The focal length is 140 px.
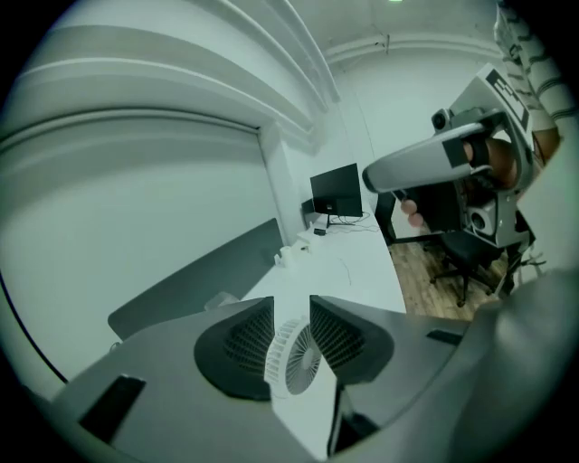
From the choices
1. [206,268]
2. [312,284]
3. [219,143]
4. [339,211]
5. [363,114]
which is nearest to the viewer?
[206,268]

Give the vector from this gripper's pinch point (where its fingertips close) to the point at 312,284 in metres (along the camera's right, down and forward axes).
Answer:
(0.076, 0.167, 0.417)

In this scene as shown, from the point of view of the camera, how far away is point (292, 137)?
50.62 inches

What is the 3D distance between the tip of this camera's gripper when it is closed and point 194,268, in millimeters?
402

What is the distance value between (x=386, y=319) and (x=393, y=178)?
0.09 meters

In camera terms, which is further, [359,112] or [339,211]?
[359,112]

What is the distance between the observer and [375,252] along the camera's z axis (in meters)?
0.61

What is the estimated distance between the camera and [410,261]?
135.0cm

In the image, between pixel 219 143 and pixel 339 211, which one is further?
pixel 339 211

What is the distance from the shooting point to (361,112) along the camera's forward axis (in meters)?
1.42

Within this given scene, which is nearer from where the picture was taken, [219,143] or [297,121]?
[219,143]

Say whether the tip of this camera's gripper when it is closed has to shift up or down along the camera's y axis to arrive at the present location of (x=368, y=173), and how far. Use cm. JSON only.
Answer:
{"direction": "up", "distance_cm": 9.6}

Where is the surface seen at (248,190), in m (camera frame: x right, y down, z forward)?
(-0.317, -0.290, 0.954)

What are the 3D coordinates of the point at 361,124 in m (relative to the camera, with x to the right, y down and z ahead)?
(0.953, -1.450, 1.480)

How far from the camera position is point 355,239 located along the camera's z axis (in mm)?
812

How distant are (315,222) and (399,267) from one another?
115.4 centimetres

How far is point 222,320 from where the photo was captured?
2.54 inches

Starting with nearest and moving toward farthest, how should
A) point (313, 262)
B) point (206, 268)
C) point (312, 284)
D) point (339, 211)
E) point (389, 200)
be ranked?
point (206, 268), point (312, 284), point (313, 262), point (339, 211), point (389, 200)

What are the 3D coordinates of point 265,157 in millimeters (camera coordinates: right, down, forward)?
(-234, -646, 1129)

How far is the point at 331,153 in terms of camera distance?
1770 millimetres

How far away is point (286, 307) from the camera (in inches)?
17.50

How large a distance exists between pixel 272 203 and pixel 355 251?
32.03 inches

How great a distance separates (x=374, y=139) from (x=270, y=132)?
1.44 metres

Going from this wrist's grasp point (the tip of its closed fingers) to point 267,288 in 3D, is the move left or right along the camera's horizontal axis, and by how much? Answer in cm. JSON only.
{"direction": "left", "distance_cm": 11.4}

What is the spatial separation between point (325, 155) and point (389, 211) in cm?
118.3

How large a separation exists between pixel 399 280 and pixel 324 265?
3.790 ft

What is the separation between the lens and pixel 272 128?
1018 mm
